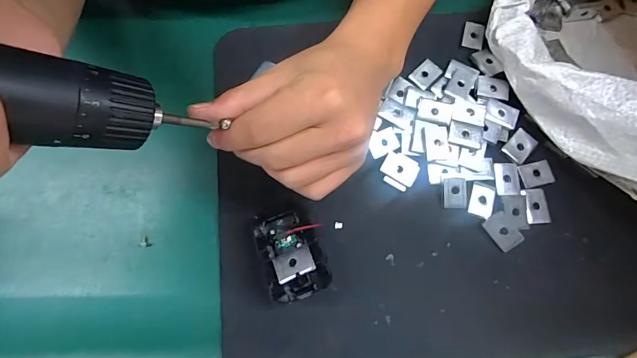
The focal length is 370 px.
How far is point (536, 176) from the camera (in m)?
0.31
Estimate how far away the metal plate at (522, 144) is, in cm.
32.1
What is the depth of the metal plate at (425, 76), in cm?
33.7
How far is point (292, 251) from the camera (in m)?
0.26
